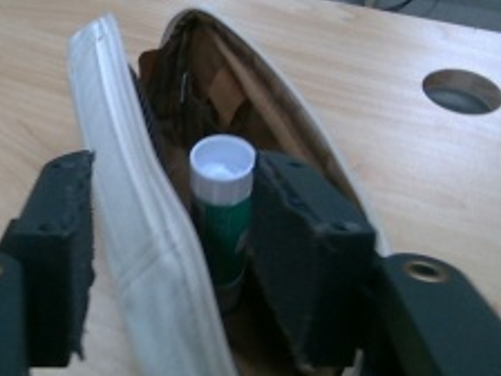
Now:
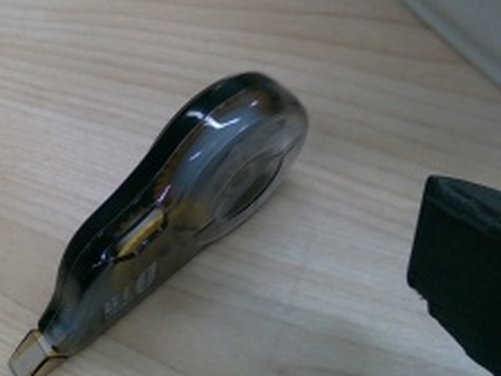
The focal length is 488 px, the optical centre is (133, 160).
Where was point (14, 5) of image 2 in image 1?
out of view
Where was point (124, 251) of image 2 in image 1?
out of view
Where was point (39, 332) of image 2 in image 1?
out of view
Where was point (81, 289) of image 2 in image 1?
out of view
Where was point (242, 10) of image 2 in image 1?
hidden
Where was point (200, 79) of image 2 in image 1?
hidden
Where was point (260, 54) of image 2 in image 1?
hidden
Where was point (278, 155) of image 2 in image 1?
out of view
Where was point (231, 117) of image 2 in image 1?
out of view
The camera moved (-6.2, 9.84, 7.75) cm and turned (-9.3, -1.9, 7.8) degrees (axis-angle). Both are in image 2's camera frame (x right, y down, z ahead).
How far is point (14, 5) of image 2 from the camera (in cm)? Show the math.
In image 1: out of view, so can't triangulate
Estimated depth: about 22.0 cm
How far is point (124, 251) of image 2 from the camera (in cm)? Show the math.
In image 1: out of view, so can't triangulate
Estimated depth: about 11.2 cm
